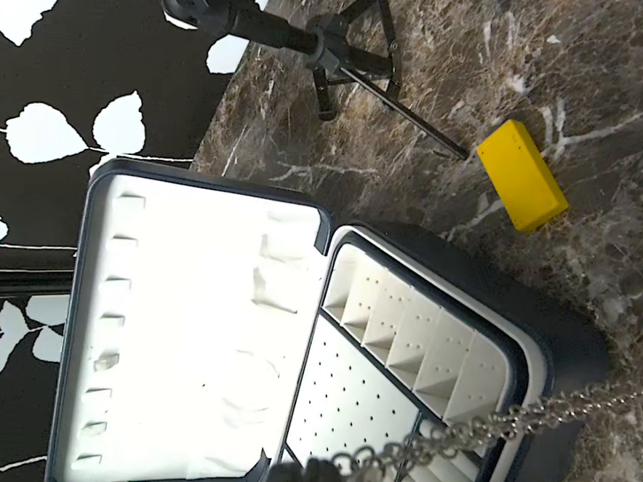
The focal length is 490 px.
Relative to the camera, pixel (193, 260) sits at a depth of 32.4 cm.
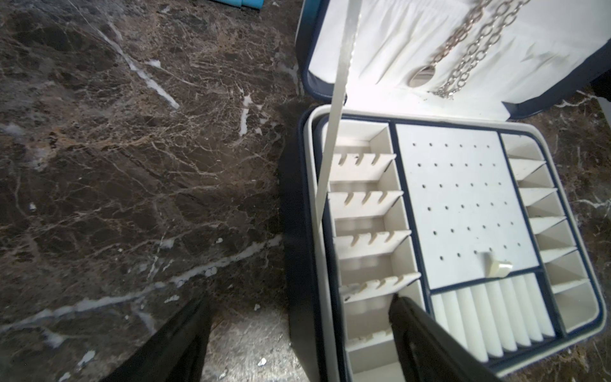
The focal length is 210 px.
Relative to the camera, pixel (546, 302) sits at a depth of 14.5 cm.
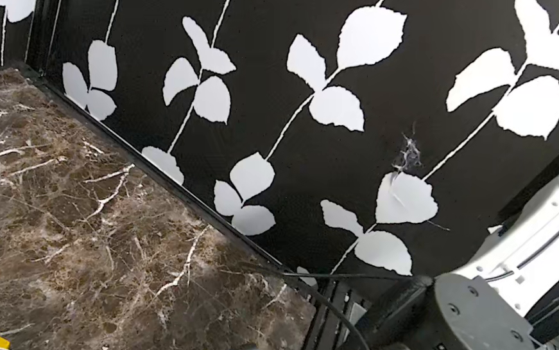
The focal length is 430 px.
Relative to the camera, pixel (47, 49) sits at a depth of 86.3 cm.
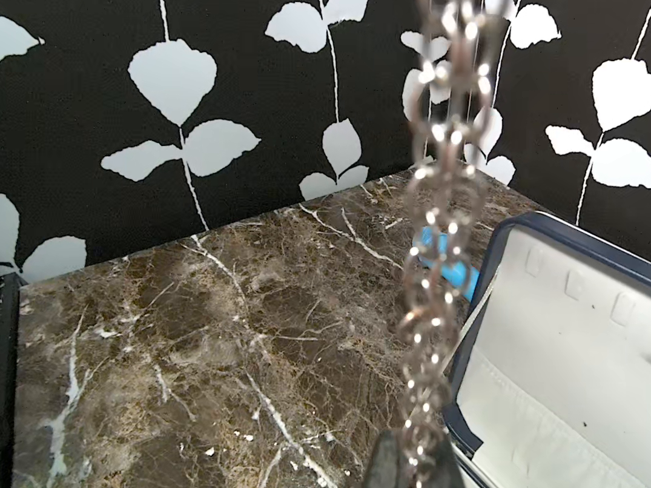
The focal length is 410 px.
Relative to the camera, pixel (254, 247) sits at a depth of 60.3 cm.
